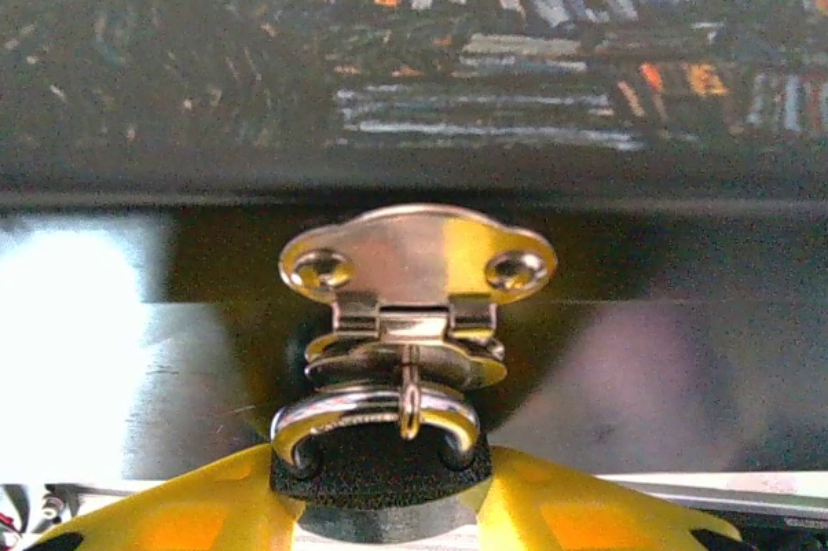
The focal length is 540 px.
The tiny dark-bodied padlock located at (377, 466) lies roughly 0.02 m from the fingertips.
